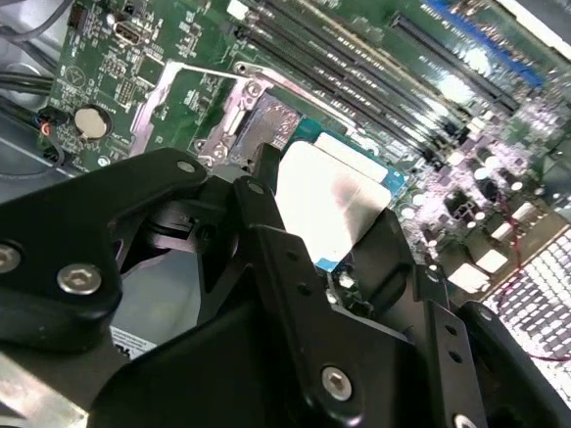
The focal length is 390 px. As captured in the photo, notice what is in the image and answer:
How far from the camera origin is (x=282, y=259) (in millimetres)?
83

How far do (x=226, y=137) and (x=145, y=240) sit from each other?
155mm

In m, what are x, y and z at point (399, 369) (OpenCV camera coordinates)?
(0.023, 0.032, 0.079)

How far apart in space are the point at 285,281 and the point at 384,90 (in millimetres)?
184

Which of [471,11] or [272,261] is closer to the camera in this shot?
[272,261]

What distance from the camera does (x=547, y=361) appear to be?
0.20m

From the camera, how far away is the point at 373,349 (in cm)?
8.1

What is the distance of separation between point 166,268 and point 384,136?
0.16 m

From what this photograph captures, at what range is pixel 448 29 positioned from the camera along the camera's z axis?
21.1 cm

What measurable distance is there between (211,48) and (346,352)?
0.20 metres

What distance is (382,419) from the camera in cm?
6.6

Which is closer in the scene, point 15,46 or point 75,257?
point 75,257

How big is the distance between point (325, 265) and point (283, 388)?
0.324 ft

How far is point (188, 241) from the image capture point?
105 mm

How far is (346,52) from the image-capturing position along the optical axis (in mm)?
219

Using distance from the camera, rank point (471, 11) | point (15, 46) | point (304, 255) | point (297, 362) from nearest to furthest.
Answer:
point (297, 362) → point (304, 255) → point (471, 11) → point (15, 46)

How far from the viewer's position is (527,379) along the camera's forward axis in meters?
0.09

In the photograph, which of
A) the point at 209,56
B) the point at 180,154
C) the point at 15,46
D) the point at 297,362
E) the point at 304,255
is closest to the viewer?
the point at 297,362

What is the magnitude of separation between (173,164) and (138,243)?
0.074 feet

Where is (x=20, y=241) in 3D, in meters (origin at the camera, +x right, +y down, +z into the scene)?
(-0.043, 0.004, 0.063)

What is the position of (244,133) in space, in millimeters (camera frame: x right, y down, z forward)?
(-26, -50, 245)

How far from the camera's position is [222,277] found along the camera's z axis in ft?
0.32

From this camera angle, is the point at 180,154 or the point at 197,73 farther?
the point at 197,73
